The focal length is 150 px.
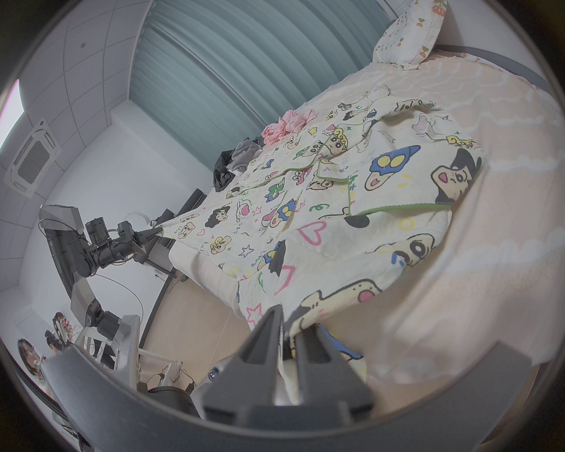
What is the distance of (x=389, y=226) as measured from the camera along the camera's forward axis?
93 millimetres

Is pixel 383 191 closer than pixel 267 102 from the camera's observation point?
Yes

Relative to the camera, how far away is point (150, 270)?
2.077m

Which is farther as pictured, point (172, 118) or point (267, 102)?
point (172, 118)

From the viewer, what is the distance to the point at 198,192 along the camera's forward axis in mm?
2572

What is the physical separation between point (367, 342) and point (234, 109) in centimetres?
221.9

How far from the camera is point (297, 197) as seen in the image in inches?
8.60

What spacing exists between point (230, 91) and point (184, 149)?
1.588 meters

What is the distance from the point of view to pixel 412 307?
0.222 feet

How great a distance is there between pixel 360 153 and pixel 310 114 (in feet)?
1.443

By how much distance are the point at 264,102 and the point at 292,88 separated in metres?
0.367

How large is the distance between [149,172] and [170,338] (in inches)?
102.34

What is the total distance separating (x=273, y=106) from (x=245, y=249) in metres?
1.834

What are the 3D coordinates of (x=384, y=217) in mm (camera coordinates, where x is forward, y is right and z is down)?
(96, 72, -6)

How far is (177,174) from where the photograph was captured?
2359mm

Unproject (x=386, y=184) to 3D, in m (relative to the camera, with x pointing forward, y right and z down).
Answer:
(0.103, 0.082, -0.033)

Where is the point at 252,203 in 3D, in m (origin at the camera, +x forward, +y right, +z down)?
(0.309, -0.061, -0.047)

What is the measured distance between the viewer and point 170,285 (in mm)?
2193

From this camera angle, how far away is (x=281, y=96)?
1.313 m

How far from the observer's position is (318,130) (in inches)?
13.33

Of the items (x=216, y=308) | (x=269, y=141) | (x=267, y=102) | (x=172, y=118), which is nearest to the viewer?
(x=269, y=141)

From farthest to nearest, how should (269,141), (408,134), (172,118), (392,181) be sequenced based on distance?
(172,118)
(269,141)
(408,134)
(392,181)
